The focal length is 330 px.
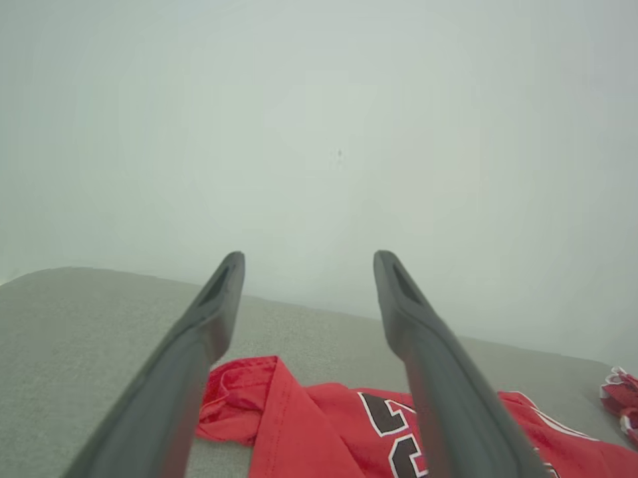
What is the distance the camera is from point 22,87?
0.530 meters

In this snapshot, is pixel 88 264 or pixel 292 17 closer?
pixel 292 17

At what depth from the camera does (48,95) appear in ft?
1.766

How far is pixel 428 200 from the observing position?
666 millimetres

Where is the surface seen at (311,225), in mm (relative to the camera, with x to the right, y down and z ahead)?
(-17, -28, 654)

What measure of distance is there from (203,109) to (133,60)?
14.4cm

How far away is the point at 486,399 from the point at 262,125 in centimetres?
59.9

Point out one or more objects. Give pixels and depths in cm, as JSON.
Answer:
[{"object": "wall", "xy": [306, 133], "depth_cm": 60.4}]

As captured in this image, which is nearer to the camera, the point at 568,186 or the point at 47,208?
the point at 47,208

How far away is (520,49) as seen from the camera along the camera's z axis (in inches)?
23.73

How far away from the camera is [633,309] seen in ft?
2.617

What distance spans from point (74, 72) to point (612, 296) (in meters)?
1.231

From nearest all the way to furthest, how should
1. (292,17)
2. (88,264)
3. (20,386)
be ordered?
(20,386) < (292,17) < (88,264)

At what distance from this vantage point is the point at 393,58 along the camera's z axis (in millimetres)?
584

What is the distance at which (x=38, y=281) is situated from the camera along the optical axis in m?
0.421

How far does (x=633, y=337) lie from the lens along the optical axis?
2.700 feet

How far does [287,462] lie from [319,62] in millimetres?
587

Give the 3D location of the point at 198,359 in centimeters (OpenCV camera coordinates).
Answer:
(-2.8, 2.7, 7.3)
